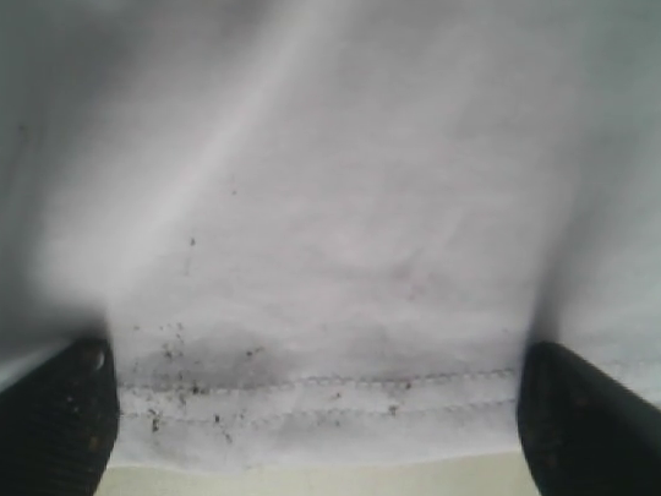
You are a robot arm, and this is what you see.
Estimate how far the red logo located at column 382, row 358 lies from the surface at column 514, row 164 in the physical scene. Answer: red logo not found
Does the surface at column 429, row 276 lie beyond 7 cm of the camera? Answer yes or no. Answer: yes
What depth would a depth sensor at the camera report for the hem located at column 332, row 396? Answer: about 11.6 cm
